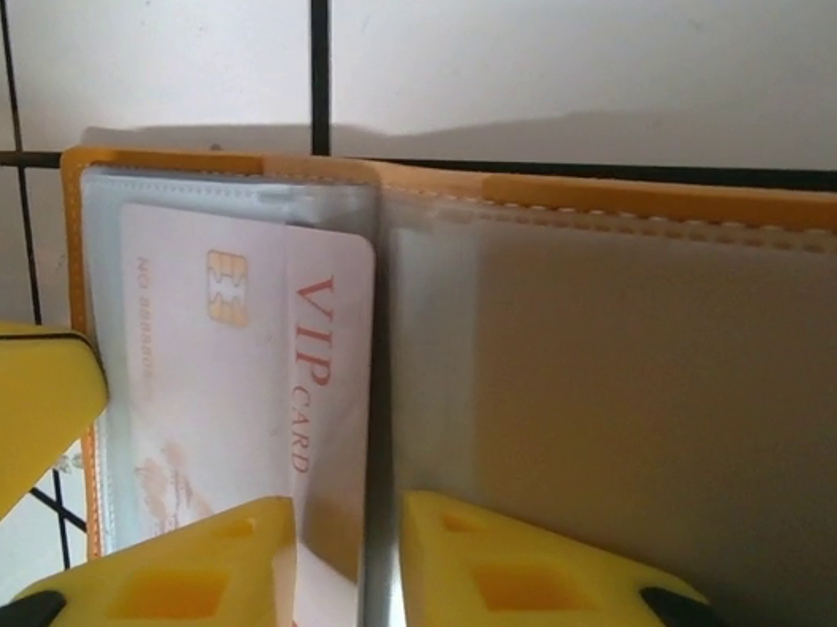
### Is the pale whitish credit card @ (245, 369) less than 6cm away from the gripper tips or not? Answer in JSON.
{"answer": true}

